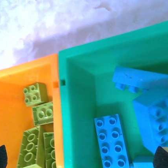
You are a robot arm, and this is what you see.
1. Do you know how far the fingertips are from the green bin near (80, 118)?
around 0.077 m
